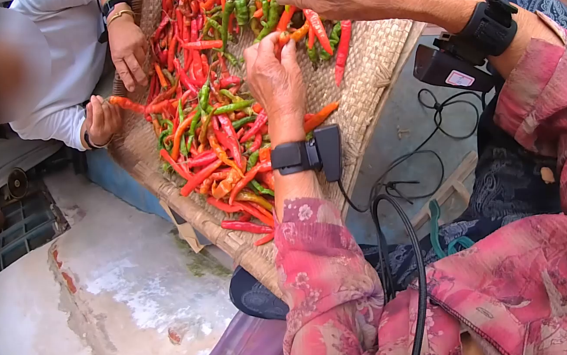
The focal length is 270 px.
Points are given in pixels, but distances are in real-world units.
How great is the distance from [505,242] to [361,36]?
31.5 cm

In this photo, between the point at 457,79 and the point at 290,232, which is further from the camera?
the point at 290,232

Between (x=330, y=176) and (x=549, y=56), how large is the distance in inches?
10.79

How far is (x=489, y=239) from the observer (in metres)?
0.206

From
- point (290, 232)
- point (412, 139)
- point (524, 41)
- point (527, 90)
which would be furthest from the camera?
point (412, 139)

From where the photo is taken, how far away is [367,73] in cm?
32.4

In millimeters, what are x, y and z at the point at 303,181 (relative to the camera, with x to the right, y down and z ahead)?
(23, 5, 315)

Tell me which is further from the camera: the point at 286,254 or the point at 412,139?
the point at 412,139

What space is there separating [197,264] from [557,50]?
1.232m

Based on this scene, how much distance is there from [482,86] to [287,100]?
21.4cm

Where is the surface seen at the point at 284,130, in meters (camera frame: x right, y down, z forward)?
(0.001, -0.054, 0.311)

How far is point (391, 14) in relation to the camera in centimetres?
14.3

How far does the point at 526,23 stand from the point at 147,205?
175.4 centimetres

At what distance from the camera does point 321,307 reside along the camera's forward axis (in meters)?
0.241

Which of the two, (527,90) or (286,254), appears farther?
(286,254)

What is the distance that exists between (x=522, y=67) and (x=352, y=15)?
133 mm

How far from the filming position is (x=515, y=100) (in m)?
0.149

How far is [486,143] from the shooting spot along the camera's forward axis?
28.1 cm

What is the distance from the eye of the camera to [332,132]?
318mm

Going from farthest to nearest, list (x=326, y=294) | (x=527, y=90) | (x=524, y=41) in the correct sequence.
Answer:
(x=326, y=294) → (x=527, y=90) → (x=524, y=41)

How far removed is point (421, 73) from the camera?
0.172 meters

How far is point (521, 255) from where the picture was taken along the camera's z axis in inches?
5.88

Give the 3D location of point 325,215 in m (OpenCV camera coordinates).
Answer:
(0.050, 0.046, 0.315)
